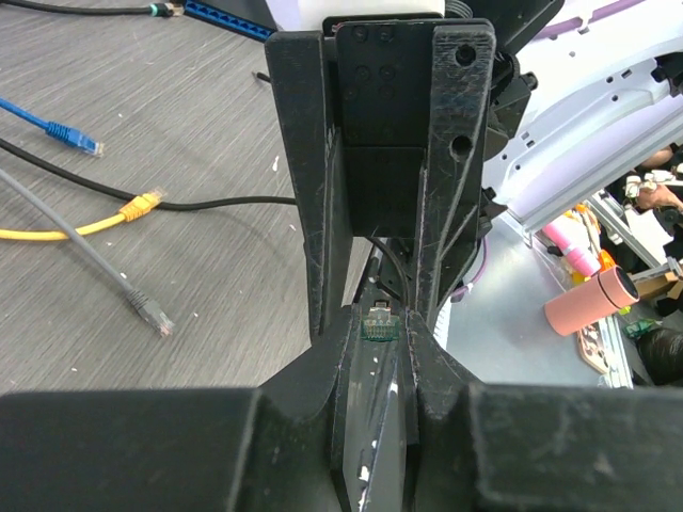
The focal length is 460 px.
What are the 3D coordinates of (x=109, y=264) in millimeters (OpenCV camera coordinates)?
(-178, 6, 372)

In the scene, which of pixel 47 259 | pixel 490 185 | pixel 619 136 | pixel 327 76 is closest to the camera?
pixel 327 76

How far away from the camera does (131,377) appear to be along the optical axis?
338 mm

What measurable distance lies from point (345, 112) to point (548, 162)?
351mm

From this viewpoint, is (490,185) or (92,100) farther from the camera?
(490,185)

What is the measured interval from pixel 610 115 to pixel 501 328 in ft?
1.104

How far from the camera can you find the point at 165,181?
44.6 cm

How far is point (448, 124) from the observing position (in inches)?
6.57

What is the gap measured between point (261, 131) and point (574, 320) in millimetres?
566

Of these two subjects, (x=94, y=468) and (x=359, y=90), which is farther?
(x=359, y=90)

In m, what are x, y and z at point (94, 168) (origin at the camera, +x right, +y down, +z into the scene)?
(-0.209, -0.075, 0.411)

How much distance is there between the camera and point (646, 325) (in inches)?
141.48

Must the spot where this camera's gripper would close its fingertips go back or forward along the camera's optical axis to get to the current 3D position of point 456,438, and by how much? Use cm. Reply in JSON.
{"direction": "back", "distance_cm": 10.9}

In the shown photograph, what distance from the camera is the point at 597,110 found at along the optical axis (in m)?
0.424

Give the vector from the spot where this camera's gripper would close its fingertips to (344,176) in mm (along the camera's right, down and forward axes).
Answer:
(-9, -54, 55)

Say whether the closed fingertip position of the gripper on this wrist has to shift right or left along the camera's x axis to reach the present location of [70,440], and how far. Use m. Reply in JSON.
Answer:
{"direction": "left", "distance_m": 0.030}

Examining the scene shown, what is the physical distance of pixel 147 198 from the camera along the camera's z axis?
0.410 metres

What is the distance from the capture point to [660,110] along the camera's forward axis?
26.83 inches

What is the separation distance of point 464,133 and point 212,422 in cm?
15.5

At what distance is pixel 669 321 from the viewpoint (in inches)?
155.32

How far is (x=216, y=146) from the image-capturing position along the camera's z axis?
0.509 metres

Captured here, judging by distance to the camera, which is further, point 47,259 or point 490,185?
point 490,185

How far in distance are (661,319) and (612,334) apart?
4.042 m

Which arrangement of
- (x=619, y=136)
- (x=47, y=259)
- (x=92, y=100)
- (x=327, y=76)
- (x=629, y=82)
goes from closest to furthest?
(x=327, y=76) → (x=47, y=259) → (x=629, y=82) → (x=92, y=100) → (x=619, y=136)

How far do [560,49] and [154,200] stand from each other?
1.141 feet

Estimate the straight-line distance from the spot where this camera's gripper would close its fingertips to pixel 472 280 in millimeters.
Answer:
543

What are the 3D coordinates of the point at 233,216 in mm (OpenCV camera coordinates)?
(-107, -40, 473)
